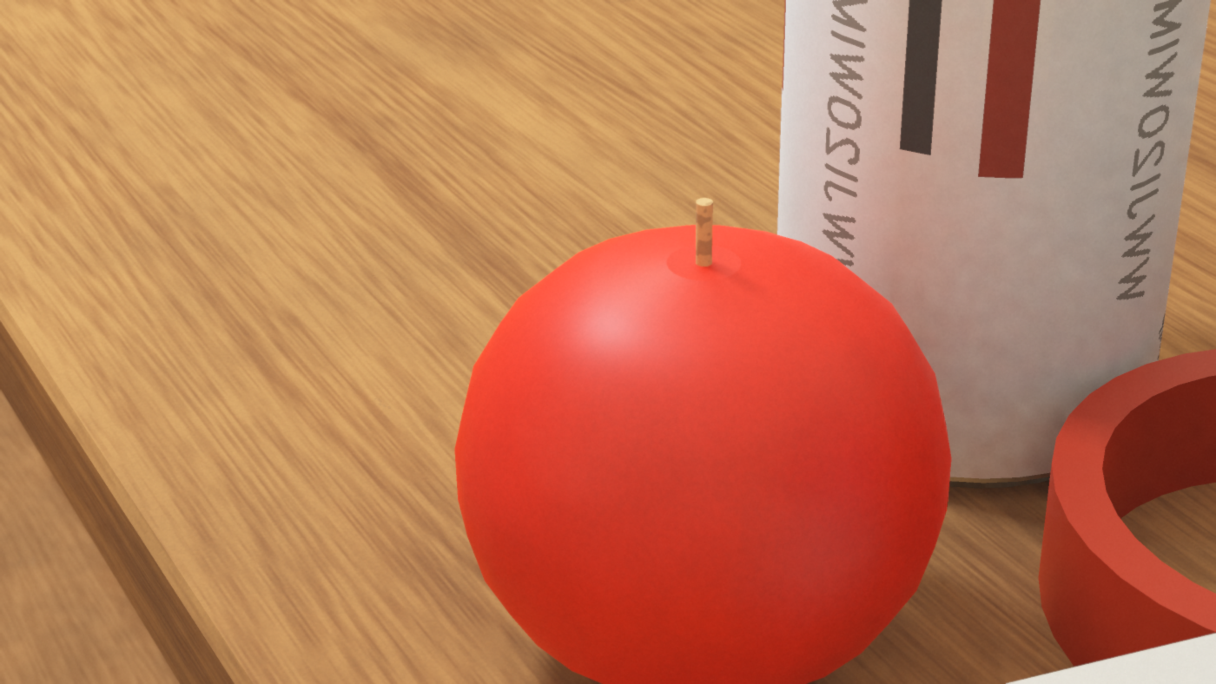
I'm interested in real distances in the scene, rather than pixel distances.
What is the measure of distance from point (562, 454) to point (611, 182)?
0.205 meters

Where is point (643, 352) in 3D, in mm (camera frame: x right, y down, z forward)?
(5, 2, 294)

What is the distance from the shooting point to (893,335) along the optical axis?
1.013 ft

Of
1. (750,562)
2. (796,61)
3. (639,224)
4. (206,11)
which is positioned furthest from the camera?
(206,11)

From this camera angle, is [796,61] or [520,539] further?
[796,61]

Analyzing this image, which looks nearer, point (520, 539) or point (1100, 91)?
point (520, 539)

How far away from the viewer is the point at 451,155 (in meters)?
0.505

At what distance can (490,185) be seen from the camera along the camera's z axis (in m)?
0.491

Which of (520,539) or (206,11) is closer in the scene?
(520,539)

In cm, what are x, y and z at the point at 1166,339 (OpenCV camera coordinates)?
(11.5, 0.0, 42.5)

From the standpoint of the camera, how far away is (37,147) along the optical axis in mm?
513

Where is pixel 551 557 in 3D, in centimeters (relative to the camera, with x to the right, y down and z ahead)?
(-0.8, 3.1, 29.7)

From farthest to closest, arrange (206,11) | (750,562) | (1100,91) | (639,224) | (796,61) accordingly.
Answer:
1. (206,11)
2. (639,224)
3. (796,61)
4. (1100,91)
5. (750,562)

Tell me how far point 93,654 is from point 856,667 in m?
1.355

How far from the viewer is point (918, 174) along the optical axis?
0.347m

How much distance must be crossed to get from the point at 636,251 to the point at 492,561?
5.2cm

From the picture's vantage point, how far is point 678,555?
0.948ft

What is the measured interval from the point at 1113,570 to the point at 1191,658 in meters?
0.045

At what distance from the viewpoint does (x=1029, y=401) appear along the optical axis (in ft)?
1.201

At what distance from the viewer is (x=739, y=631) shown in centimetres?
29.4

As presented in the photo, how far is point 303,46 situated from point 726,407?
12.15 inches

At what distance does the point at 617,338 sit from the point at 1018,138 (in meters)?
0.085

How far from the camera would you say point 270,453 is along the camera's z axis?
394mm
